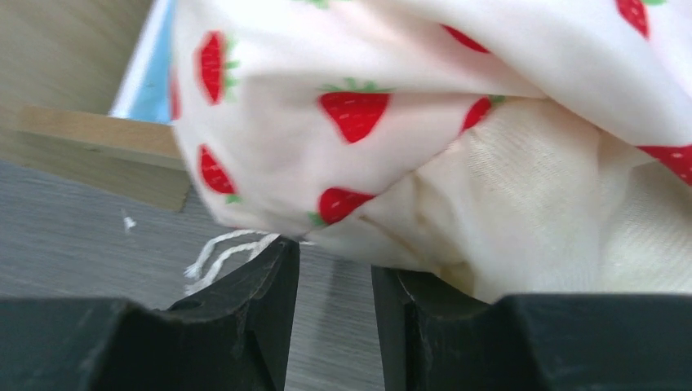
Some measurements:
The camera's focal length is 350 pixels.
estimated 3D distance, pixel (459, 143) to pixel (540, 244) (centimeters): 2.9
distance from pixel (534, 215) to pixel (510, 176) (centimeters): 1.0
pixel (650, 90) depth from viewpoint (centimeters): 6.3
